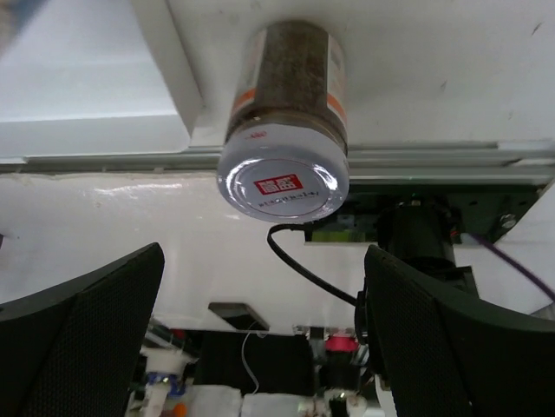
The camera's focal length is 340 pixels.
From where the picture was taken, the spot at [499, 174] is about 0.282 m away.
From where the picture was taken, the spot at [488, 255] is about 0.389 m away.
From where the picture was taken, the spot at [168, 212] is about 0.361 m away.
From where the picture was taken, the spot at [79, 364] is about 0.087 m away.
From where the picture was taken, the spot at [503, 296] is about 0.489 m away.
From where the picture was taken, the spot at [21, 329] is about 0.067 m away.
